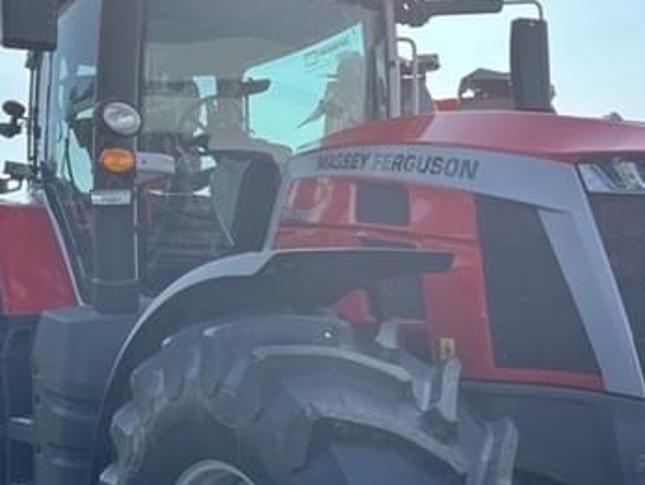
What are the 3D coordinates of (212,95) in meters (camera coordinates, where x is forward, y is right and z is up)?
(3.69, -0.42, 0.55)

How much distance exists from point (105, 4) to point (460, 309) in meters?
1.65

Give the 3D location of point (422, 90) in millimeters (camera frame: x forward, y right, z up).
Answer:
(4421, 444, 677)

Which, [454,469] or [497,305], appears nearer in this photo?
[454,469]

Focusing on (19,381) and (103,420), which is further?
(19,381)

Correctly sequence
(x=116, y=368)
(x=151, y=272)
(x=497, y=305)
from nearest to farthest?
1. (x=497, y=305)
2. (x=116, y=368)
3. (x=151, y=272)

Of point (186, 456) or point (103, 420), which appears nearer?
point (186, 456)

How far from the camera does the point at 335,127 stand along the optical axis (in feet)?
12.9

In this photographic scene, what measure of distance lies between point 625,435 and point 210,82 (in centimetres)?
219

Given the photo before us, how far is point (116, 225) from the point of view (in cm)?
322

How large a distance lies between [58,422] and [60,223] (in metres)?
1.06

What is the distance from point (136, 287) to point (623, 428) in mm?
1804

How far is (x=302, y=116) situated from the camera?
385cm

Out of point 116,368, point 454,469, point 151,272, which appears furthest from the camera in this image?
point 151,272

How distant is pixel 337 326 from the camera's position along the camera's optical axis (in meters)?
2.36

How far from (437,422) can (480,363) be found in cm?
32

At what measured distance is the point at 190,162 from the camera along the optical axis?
11.8 feet

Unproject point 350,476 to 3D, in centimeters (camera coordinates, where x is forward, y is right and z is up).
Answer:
(194, 6, -48)

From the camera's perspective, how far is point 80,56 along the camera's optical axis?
380 cm

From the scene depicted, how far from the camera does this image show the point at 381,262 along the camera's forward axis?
92.0 inches

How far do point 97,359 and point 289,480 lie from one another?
4.22 ft

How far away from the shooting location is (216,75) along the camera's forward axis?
368cm

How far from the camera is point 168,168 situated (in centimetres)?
338
